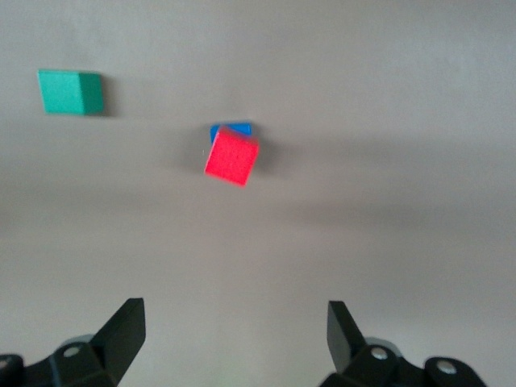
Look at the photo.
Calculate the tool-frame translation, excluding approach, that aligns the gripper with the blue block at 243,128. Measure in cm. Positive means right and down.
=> [-0.8, -11.5]
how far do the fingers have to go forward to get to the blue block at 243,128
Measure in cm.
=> 23.5
